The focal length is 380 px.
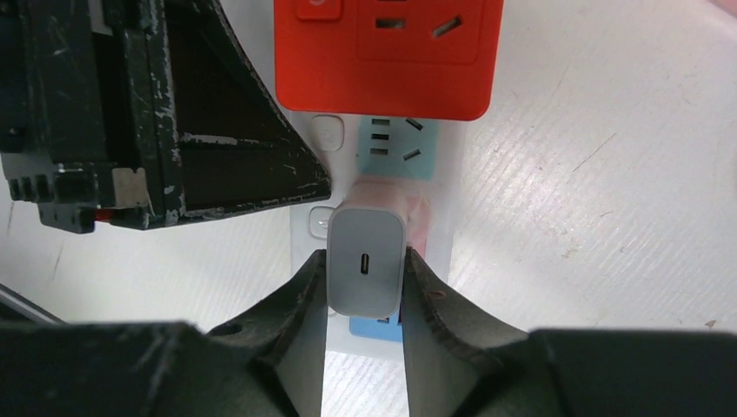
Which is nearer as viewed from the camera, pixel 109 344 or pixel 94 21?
pixel 109 344

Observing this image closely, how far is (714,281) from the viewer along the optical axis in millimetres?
181

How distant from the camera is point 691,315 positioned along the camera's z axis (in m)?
0.187

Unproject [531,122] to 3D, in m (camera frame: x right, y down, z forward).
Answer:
(0.076, -0.039, 0.176)

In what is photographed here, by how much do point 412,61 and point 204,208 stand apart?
2.85 inches

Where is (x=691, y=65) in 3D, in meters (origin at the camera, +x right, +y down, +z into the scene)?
(0.136, -0.059, 0.159)

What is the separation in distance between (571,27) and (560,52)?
0.035ft

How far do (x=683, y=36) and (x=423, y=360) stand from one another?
17.5 cm

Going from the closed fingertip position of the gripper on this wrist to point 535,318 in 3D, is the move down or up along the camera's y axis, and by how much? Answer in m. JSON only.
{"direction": "down", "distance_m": 0.043}

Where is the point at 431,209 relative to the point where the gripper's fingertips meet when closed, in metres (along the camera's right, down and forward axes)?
(0.031, -0.016, 0.029)

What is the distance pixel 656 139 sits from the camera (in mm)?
169

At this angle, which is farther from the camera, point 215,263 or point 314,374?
point 215,263

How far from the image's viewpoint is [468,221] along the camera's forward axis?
0.194 m

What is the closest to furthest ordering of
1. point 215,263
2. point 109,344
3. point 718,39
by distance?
point 109,344 < point 718,39 < point 215,263

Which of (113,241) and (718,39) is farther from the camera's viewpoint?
(113,241)

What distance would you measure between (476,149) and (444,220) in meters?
0.038

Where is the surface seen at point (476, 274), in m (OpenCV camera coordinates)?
(0.057, 0.037, 0.201)

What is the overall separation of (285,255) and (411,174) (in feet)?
0.314

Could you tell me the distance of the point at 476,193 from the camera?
0.189 meters

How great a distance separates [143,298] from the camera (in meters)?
0.247

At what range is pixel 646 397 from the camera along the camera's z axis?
0.101 ft

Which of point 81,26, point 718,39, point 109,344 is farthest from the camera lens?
point 718,39

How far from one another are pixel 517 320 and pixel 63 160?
20.5 cm

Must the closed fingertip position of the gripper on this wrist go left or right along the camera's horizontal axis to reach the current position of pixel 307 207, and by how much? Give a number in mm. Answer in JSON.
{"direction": "left", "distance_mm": 28}

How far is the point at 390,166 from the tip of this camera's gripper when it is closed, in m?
0.039

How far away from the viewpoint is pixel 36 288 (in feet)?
0.866

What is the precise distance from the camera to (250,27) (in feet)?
0.613
